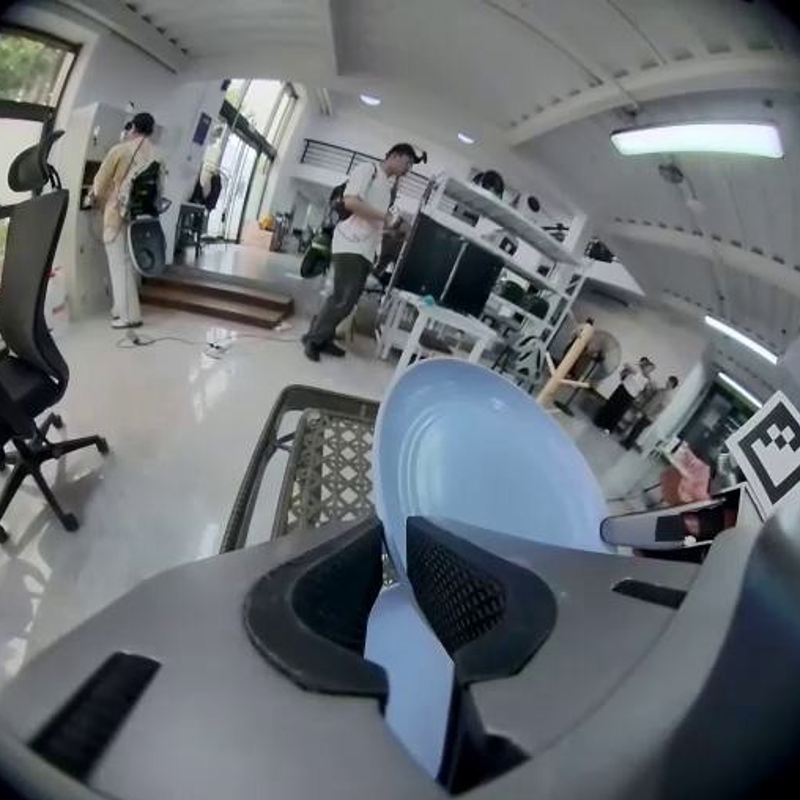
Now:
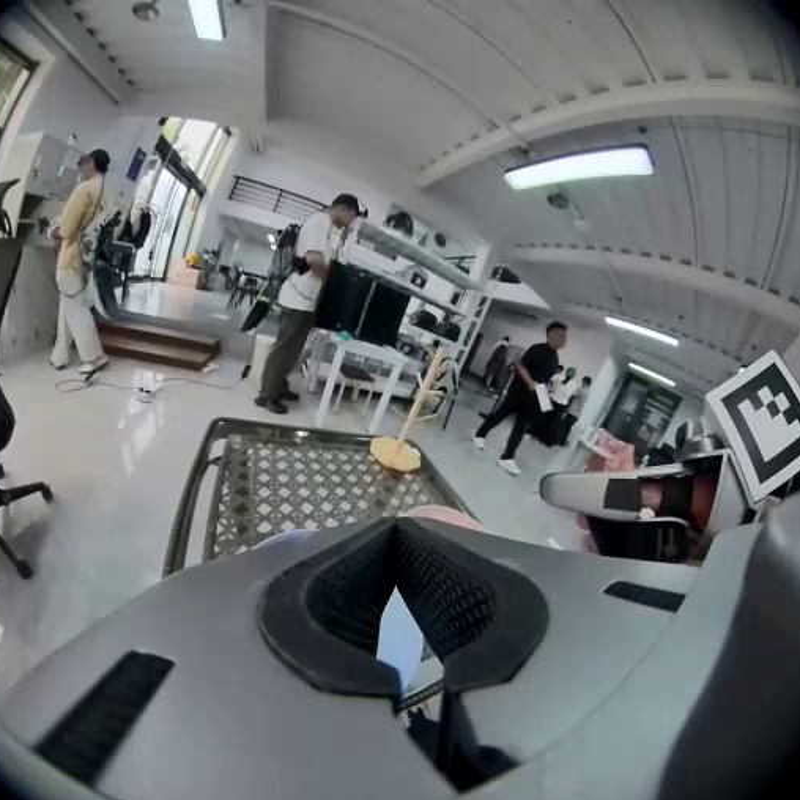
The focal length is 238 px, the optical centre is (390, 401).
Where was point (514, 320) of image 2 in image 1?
[603, 303]
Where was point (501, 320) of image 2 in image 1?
[589, 302]
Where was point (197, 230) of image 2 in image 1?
[269, 194]
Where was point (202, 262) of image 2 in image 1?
[275, 224]
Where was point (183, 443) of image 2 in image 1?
[255, 401]
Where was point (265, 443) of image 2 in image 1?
[349, 422]
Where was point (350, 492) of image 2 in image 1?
hidden
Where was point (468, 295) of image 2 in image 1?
[559, 268]
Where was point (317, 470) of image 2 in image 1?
hidden
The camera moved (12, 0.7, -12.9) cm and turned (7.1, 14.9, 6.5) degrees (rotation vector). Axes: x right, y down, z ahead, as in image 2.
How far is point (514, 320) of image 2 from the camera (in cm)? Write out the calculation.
Match in image 1: (603, 303)
Lens distortion: too large to triangulate
Estimated depth ≈ 599.5 cm
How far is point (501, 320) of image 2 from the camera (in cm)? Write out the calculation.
Match in image 1: (589, 302)
Lens distortion: too large to triangulate
Estimated depth ≈ 628.8 cm
